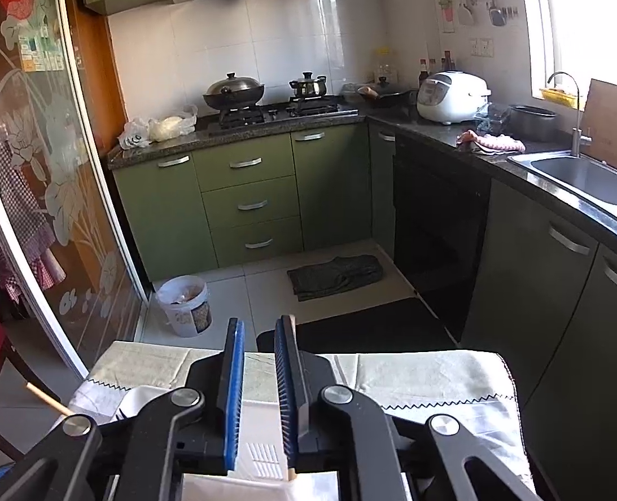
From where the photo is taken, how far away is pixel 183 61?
5.631ft

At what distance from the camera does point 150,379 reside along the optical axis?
1.422 ft

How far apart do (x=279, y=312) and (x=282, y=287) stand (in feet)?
0.630

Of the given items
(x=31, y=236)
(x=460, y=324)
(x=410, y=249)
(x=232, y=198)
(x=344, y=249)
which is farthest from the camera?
(x=344, y=249)

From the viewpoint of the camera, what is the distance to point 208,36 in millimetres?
1687

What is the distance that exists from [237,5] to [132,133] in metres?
0.991

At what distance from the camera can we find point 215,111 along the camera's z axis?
1.882 meters

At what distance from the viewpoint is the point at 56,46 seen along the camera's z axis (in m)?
0.925

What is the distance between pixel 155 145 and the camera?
1537 millimetres

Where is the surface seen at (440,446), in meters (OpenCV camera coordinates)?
(0.031, 0.043, 0.064)

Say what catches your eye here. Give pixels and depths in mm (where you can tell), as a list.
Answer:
- basket (252, 495): 180 mm
- sink counter (595, 190)
- bucket (187, 306): 1424 mm

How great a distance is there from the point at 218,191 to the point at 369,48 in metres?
1.366

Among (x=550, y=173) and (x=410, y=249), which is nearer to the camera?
(x=550, y=173)

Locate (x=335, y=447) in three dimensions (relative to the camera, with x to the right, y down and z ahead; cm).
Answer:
(0.8, 4.4, 7.0)

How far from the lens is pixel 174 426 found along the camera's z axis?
63 millimetres

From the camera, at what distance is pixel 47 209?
0.857m

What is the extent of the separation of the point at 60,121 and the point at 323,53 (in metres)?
1.554

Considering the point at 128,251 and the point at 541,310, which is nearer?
the point at 541,310
